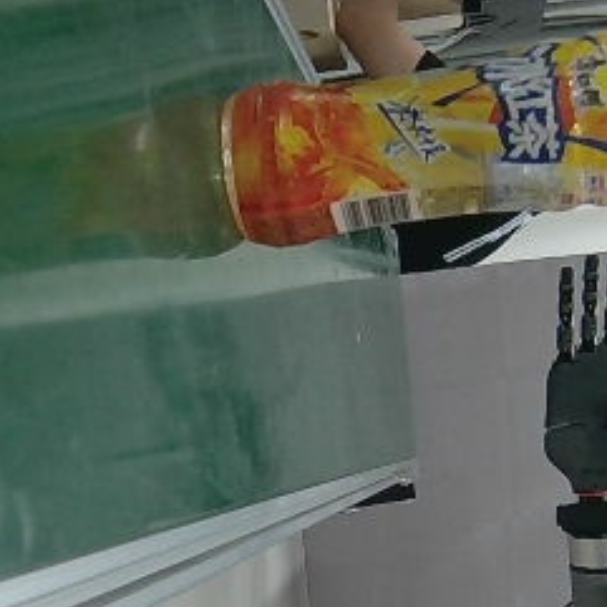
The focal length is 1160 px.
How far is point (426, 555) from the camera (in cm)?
170.4
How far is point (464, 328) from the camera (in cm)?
169.5
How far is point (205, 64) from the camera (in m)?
0.42
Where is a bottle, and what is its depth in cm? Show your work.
Location: (603, 117)
Edges: (502, 58), (523, 208)
Size in the image = sqrt((523 - 502)**2 + (208 - 58)**2) = 151 px
Actual size ~ 5.5 cm
Distance from the camera = focal length * actual size / size in the image = 1160 * 5.5 / 151 = 42.3 cm
